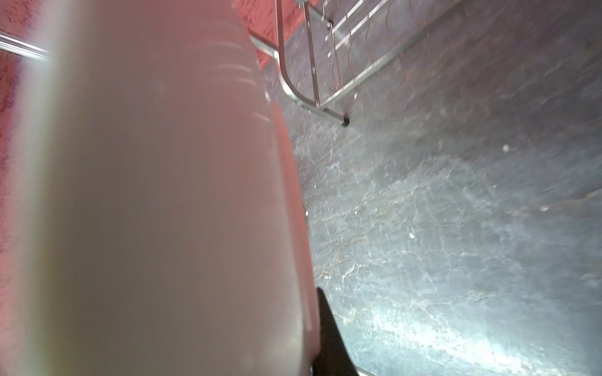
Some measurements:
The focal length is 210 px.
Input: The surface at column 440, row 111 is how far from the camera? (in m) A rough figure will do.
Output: 0.28 m
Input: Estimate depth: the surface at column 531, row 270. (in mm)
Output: 207 mm
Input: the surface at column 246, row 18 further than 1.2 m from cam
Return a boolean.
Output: False
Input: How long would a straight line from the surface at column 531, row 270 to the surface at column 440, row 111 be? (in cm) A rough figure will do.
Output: 19 cm
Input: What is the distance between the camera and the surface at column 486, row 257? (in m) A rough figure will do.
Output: 0.23 m
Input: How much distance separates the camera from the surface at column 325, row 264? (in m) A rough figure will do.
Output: 0.41 m
